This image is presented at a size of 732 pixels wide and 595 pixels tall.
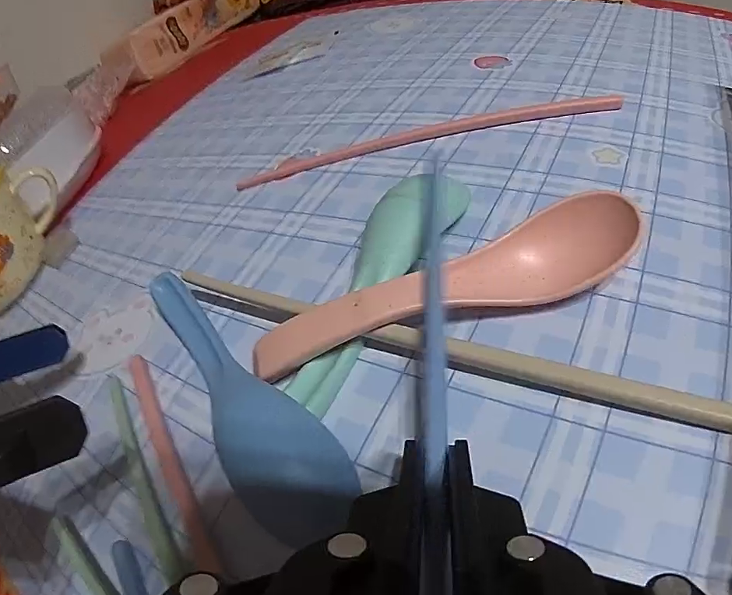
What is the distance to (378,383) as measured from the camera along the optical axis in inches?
6.20

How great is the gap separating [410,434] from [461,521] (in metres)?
0.057

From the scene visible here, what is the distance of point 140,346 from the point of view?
212 millimetres

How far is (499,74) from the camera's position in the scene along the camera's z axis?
0.942ft

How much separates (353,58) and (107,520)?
0.379 meters

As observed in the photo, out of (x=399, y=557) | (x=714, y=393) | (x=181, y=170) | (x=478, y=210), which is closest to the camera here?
(x=399, y=557)

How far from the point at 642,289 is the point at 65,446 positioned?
0.631 ft

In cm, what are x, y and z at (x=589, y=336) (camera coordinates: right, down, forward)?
(7.2, 1.2, 14.3)

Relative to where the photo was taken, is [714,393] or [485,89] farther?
[485,89]

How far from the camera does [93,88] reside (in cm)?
50.1

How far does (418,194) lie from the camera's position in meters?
0.192

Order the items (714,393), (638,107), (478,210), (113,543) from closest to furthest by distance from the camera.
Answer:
1. (714,393)
2. (113,543)
3. (478,210)
4. (638,107)

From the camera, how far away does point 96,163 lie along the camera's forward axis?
16.51 inches

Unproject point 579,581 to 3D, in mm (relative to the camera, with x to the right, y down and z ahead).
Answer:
(33, 46, 62)

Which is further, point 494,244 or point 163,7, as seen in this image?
point 163,7

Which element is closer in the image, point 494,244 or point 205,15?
point 494,244

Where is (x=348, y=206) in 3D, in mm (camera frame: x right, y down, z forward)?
(-9, -44, 230)

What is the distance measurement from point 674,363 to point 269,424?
12.7 cm

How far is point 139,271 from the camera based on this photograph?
0.257 meters

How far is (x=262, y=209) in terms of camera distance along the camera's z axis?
0.253m

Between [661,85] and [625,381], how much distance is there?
222 millimetres

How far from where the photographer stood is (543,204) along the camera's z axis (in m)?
0.191

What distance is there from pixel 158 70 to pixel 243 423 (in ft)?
2.195
